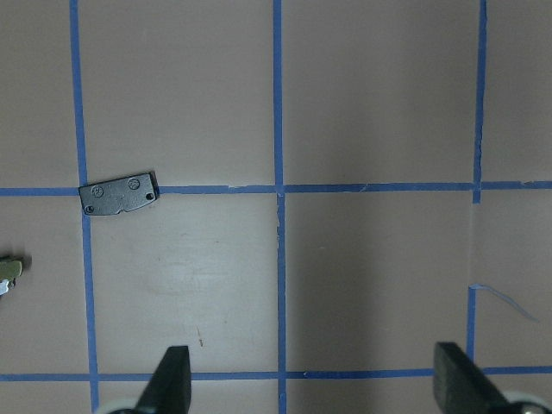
Q1. What distance is the spot at (159,208) from the camera at?
(A) 334 mm
(B) 491 mm
A1. B

Q2. What distance is there between the spot at (474,160) and the spot at (159,208)?
(A) 391 mm
(B) 643 mm
A2. A

Q3. What's the distance from my viewpoint to the spot at (5,365)?
(A) 843 mm
(B) 509 mm
A3. B

